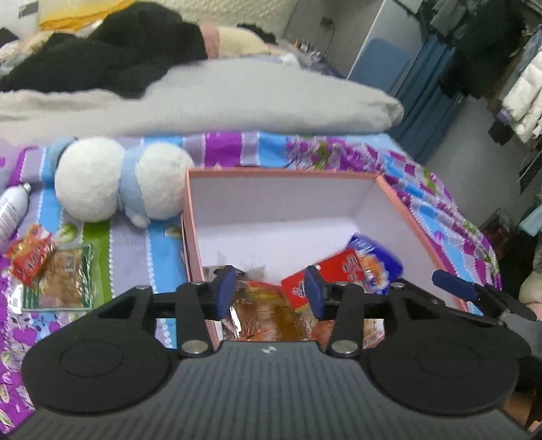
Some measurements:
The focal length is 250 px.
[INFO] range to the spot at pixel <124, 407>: 3.4 centimetres
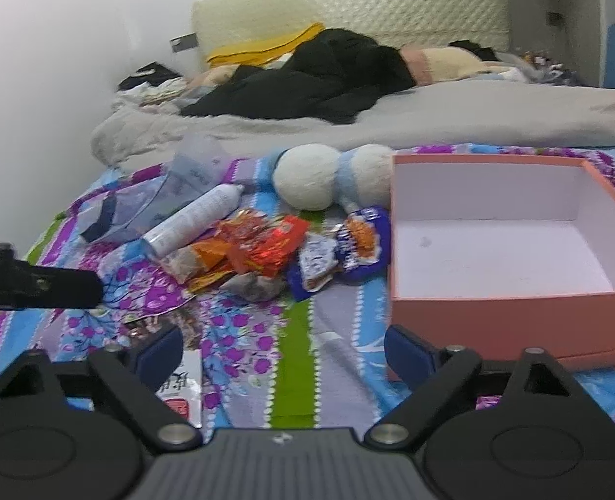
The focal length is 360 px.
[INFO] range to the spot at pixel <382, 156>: 55.5 centimetres
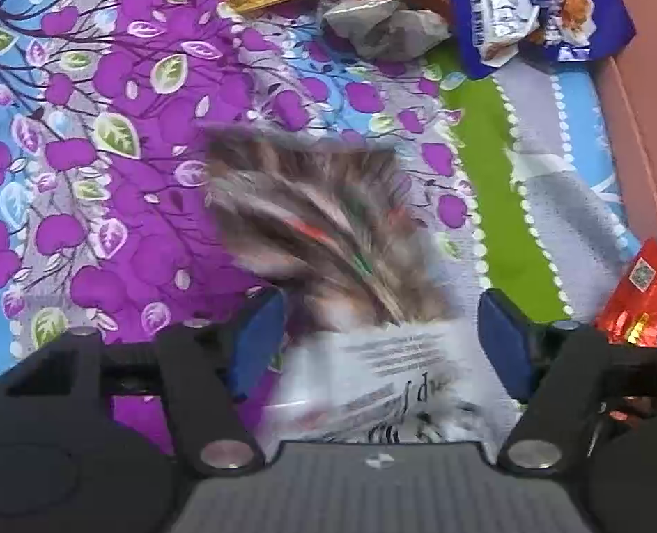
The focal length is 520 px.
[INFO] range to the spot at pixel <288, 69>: 27.7 centimetres
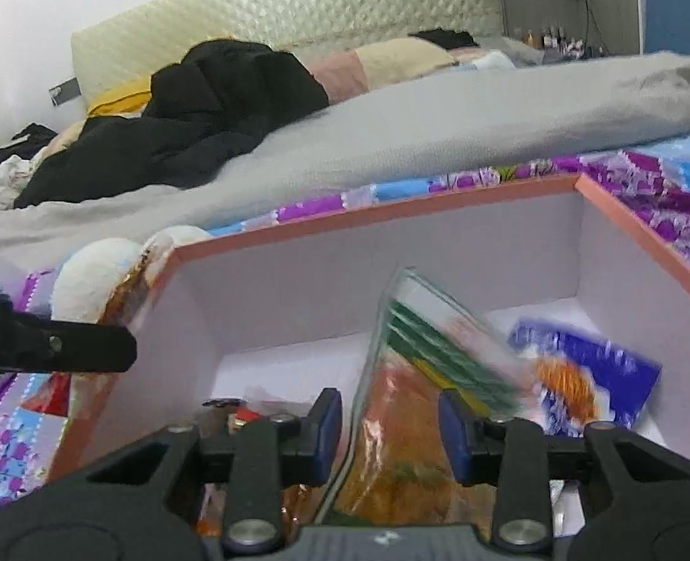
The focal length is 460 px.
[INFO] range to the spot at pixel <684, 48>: 111.9 centimetres
